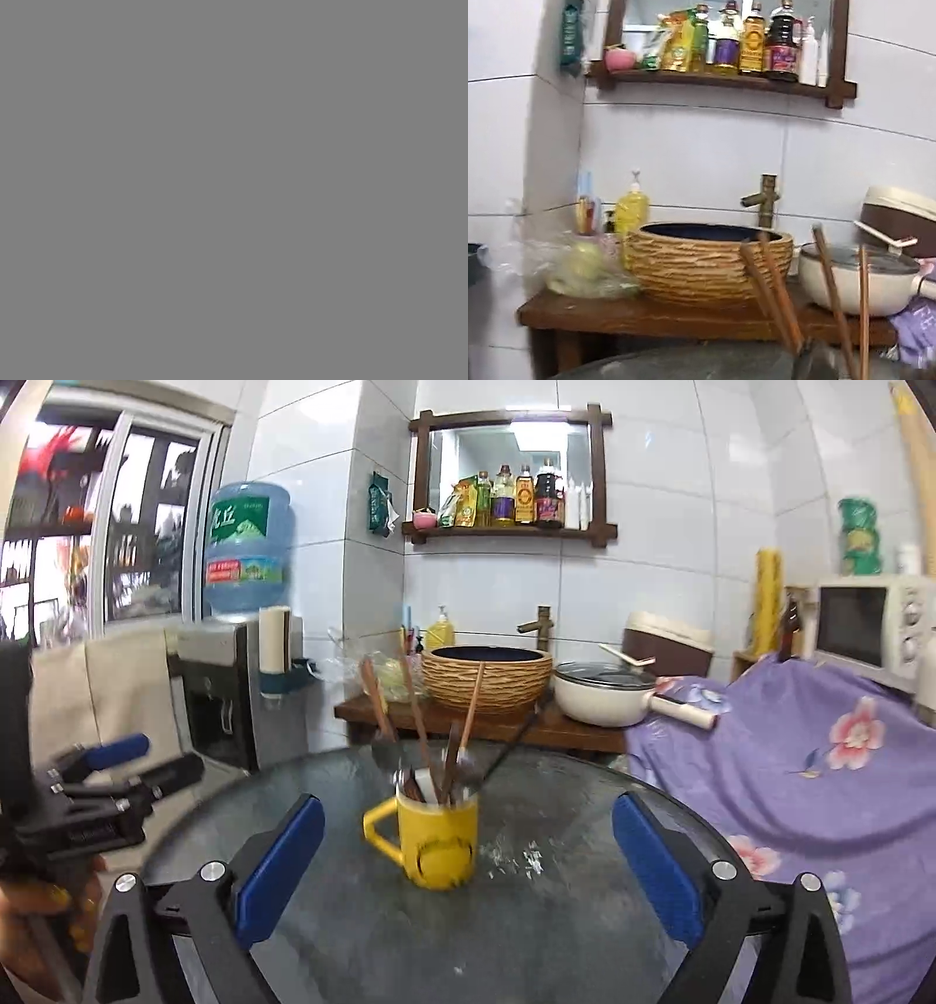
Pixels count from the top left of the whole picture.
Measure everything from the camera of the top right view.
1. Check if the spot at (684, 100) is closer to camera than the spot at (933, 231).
No
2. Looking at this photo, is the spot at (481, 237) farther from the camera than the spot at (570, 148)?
No
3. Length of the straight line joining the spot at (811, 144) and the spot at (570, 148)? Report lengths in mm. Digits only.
695
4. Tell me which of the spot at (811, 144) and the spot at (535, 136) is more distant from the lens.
spot at (811, 144)
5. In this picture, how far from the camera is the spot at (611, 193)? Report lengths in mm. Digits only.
1292
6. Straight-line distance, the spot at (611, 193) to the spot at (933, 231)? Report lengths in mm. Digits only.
913
